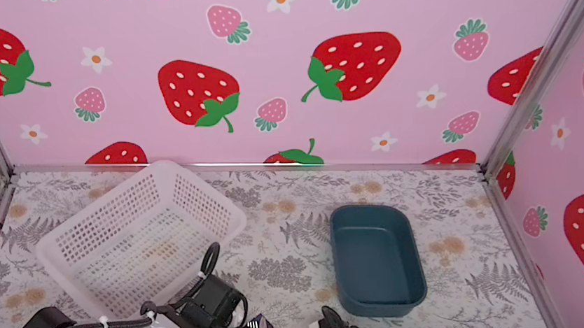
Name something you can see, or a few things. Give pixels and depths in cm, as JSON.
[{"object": "white perforated plastic basket", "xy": [134, 250], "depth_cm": 107.9}, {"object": "teal plastic tray", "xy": [374, 251], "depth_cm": 108.4}]
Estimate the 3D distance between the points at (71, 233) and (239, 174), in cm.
43.2
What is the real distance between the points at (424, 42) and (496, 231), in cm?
44.4
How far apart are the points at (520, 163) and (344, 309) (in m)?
0.592
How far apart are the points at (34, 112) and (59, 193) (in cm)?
19.1
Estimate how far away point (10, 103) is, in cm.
113.2
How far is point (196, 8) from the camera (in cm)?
96.9
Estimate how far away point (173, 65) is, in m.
1.077
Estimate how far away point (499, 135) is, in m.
1.210
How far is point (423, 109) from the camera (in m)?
1.155
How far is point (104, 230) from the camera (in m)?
1.072
